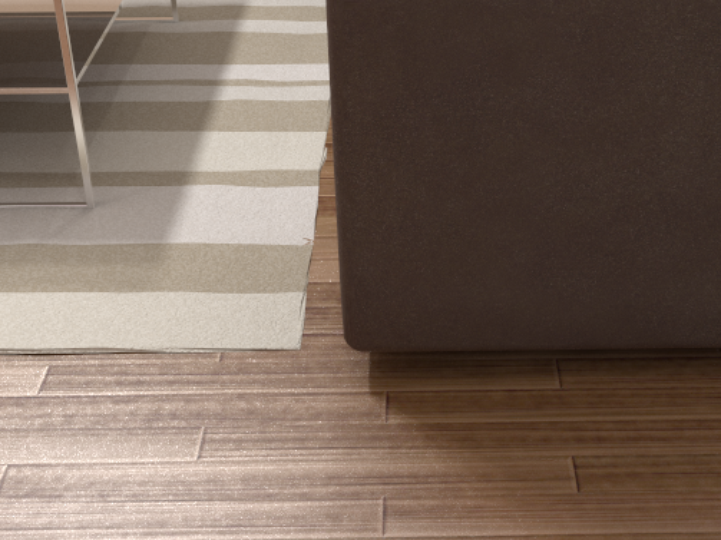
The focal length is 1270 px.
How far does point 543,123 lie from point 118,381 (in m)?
0.84

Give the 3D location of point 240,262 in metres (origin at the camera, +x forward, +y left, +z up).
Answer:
(2.46, 0.23, 0.01)

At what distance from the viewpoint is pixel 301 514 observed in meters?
1.85

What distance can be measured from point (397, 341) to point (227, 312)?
39 centimetres

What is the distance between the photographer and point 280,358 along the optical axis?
218 cm

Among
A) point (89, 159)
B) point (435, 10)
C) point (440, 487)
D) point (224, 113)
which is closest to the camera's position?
point (435, 10)

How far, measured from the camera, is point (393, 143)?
6.16 ft

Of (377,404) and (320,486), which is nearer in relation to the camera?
(320,486)

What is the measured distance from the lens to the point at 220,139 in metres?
2.93

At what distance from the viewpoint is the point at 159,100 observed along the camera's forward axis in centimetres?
312

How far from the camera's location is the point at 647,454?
1.93m

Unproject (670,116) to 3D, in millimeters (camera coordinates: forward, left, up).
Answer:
(1836, -453, 225)

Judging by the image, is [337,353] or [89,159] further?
[89,159]

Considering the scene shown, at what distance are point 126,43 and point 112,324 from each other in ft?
4.50

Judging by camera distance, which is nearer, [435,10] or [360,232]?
[435,10]

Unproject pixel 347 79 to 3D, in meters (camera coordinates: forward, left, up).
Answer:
(1.83, 0.02, 0.27)

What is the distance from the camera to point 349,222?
1.95 meters

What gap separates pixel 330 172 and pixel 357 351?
69 cm

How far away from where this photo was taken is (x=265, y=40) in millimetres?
3458

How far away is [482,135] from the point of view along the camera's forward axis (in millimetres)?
1864

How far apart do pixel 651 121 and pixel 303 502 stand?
76 cm

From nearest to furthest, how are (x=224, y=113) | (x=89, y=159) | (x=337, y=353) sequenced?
1. (x=337, y=353)
2. (x=89, y=159)
3. (x=224, y=113)

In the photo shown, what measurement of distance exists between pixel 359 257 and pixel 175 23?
1810 mm
